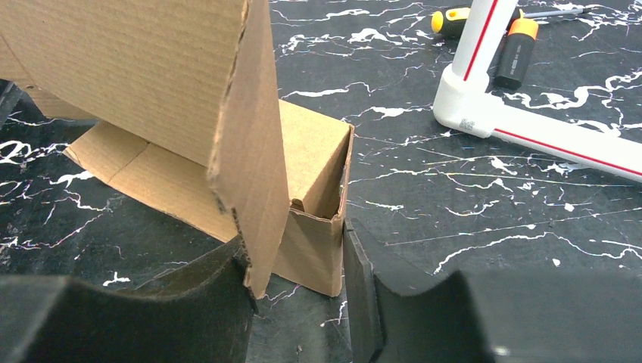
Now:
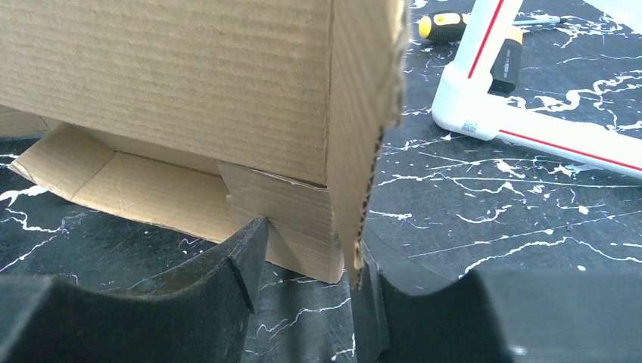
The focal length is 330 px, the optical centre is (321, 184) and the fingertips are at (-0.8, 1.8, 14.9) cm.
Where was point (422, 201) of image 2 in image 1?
[414, 194]
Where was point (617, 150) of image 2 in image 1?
[610, 153]
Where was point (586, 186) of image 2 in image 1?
[576, 184]
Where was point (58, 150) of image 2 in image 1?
[101, 139]
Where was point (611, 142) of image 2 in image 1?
[604, 145]
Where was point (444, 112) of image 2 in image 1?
[442, 110]
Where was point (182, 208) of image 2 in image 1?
[192, 202]
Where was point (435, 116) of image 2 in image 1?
[435, 113]
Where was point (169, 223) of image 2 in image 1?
[180, 214]
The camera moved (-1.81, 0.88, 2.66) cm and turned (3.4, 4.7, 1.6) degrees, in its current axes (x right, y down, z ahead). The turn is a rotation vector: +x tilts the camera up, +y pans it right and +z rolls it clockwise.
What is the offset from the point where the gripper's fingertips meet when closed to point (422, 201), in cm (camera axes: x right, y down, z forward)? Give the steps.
Same point in image 1: (414, 194)
Lens distortion: small
With the camera's turn undone = (414, 194) rotated by (-3.4, -4.7, -1.6) degrees = (386, 211)
Disparity in x = 386 - 422 = -36 px
Pixels from centre = 386 - 321 = 65 px
Depth = (focal length · move right - pixels from centre · move ahead) / disparity = (330 · (-1.81) - 65 · 2.66) / (-36) = (-597.3 - 172.9) / (-36) = -770.2 / (-36) = 21.4 cm
Right of the camera = (x - centre x) · depth / focal length = (422 - 321) · 21.4 / 330 = 6.5 cm
Down from the camera = (y - centre y) · depth / focal length = (201 - 184) · 21.4 / 330 = 1.1 cm
From the fingertips = (right, down, depth) - fingertips = (6.5, 1.1, 21.4) - (-0.8, 1.8, 14.9) = (7.3, -0.7, 6.5) cm
Is that point where the fingertips would close? no
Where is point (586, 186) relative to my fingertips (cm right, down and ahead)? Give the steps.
Same point in image 1: (576, 184)
Lens distortion: small
With the camera's turn undone = (576, 184) rotated by (-3.4, -4.7, -1.6) degrees = (536, 197)
Disparity in x = 536 - 586 = -50 px
Pixels from centre = 536 - 321 = 215 px
Depth = (focal length · move right - pixels from centre · move ahead) / disparity = (330 · (-1.81) - 215 · 2.66) / (-50) = (-597.3 - 571.9) / (-50) = -1169.2 / (-50) = 23.4 cm
Right of the camera ≈ 19.1 cm
Down from the camera ≈ 0.1 cm
From the fingertips = (right, down, depth) - fingertips = (19.1, 0.1, 23.4) - (-0.8, 1.8, 14.9) = (19.9, -1.7, 8.5) cm
Is that point where the fingertips would close? no
